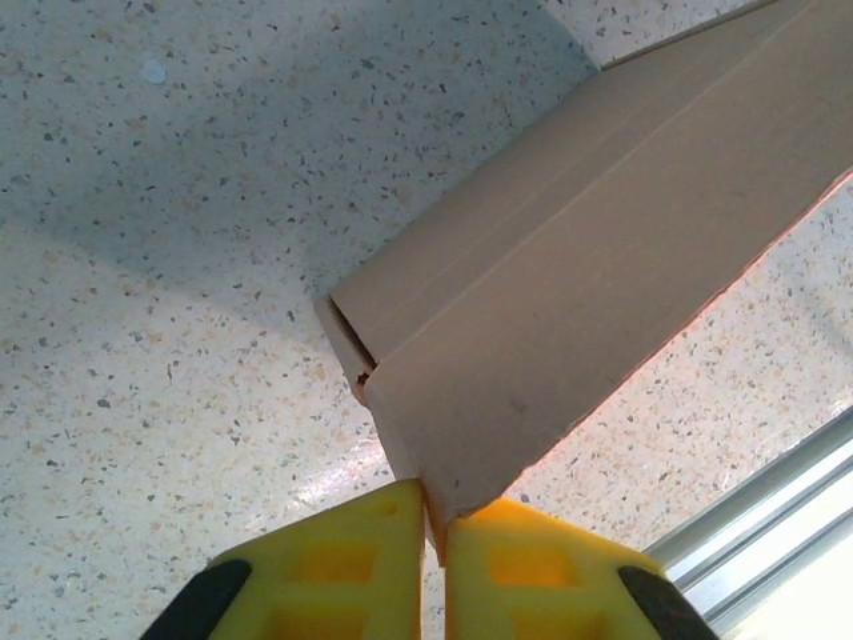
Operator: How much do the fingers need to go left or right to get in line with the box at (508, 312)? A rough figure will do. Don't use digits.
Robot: Fourteen millimetres right
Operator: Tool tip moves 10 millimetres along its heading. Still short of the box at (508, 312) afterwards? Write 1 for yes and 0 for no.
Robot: 1
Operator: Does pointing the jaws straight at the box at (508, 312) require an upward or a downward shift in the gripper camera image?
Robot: Up
